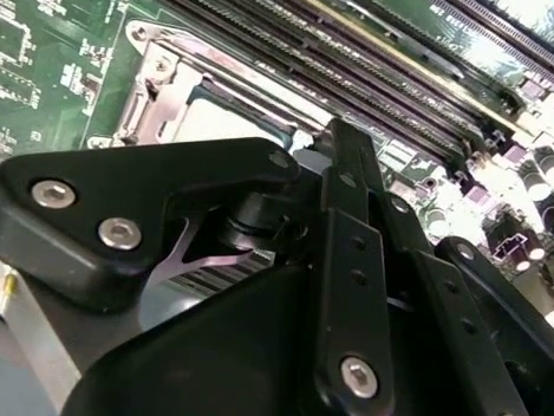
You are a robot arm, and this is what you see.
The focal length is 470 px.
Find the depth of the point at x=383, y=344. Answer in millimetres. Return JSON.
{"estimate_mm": 73}
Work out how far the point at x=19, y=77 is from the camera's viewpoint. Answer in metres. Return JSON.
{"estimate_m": 0.189}
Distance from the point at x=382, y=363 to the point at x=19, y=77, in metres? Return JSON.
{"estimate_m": 0.184}
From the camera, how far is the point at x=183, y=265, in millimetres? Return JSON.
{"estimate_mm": 104}
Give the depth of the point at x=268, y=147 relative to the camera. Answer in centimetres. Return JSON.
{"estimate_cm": 11.7}
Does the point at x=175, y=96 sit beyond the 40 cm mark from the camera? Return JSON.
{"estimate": false}
